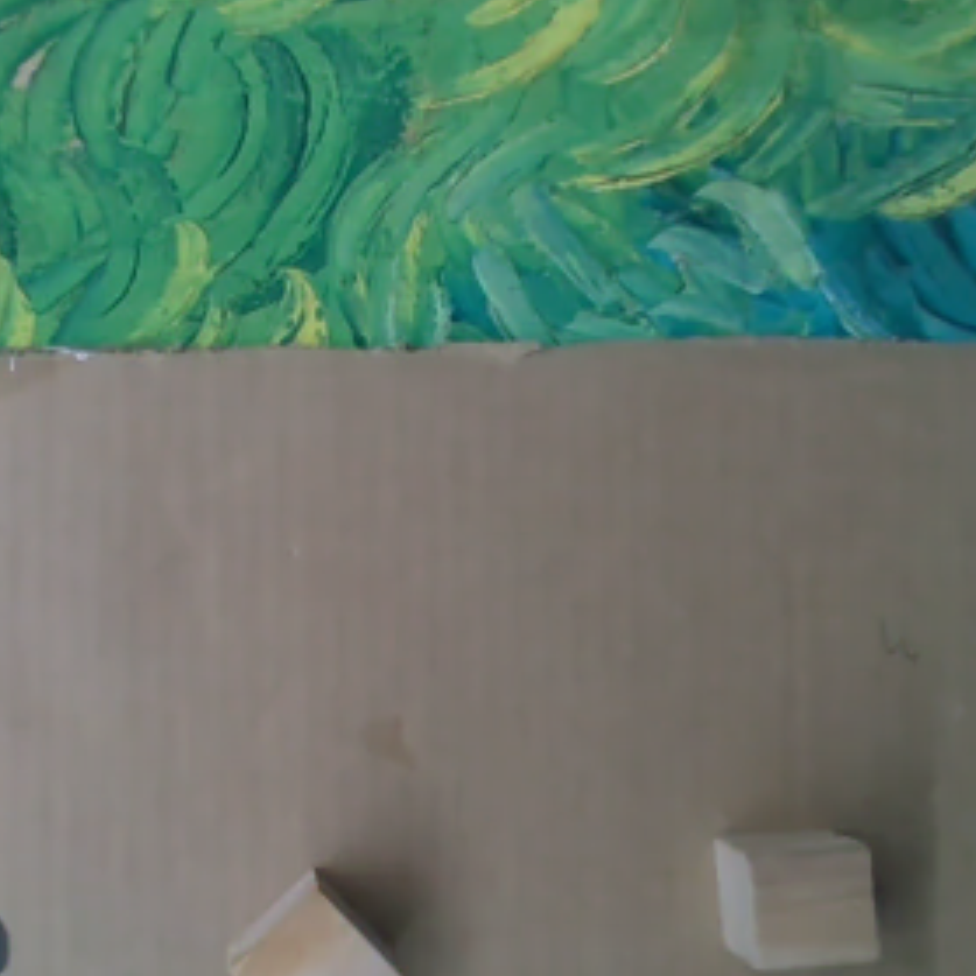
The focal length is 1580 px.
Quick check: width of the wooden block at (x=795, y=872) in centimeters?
3.6 cm
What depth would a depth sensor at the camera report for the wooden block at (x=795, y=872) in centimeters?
39.0 cm
